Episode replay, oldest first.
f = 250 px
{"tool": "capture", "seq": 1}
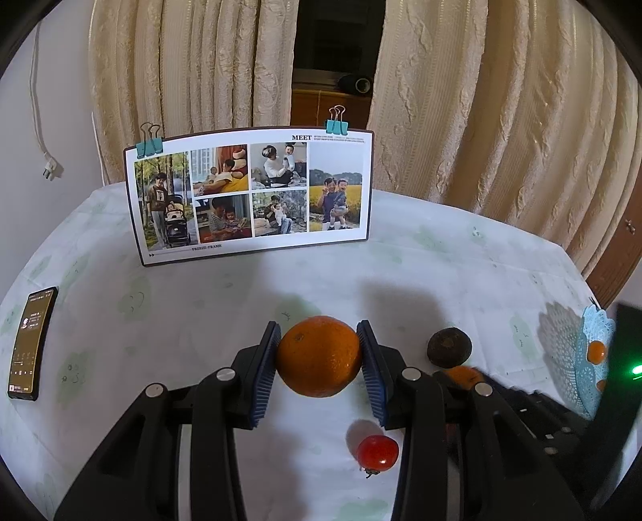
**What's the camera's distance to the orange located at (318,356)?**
9.3cm

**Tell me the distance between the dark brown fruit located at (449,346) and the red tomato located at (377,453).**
11.5cm

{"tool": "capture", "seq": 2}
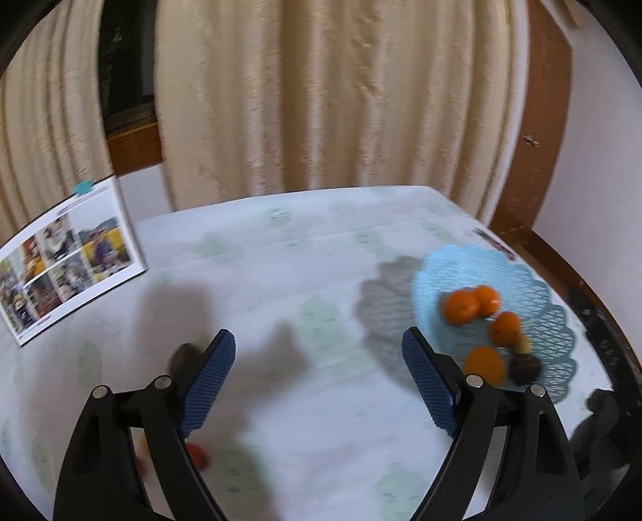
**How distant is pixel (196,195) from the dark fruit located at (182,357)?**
51.5cm

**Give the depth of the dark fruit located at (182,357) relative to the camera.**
17.7cm

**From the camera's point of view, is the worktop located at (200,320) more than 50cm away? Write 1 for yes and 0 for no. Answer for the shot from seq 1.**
0

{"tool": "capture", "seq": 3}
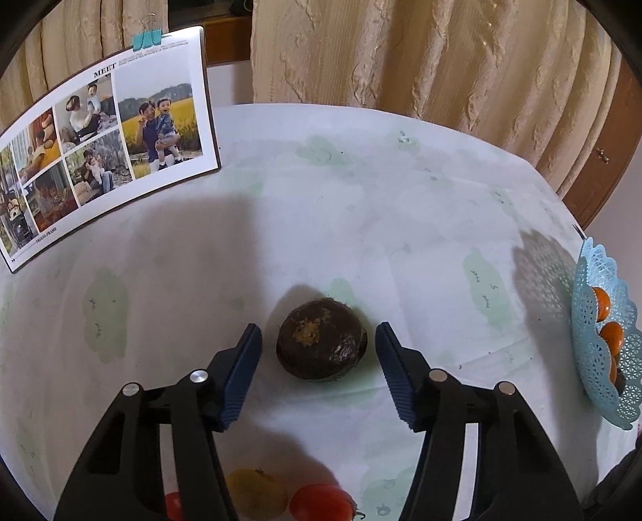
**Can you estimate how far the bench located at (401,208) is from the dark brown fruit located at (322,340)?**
13.8cm

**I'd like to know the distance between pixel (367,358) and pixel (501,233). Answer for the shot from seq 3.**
19.2cm

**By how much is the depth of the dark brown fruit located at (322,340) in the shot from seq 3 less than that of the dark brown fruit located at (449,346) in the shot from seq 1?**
8.6cm

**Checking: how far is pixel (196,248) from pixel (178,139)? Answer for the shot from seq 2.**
31.5cm

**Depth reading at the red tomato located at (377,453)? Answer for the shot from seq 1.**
12.3cm

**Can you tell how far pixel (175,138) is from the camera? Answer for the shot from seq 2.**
42.4cm

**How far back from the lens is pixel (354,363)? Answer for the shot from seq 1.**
9.6cm

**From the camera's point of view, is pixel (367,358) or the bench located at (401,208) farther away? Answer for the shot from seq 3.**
the bench located at (401,208)

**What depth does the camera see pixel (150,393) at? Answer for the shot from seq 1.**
5.9cm

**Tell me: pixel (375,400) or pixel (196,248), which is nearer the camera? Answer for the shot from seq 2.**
pixel (375,400)

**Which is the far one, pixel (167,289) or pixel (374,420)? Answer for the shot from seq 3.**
pixel (167,289)

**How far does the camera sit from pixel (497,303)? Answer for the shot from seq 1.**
25.8cm

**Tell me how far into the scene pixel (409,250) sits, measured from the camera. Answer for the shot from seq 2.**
34.0cm

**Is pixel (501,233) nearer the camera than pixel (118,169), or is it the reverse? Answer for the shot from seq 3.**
pixel (118,169)

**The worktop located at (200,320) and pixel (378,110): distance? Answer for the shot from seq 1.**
51.1cm

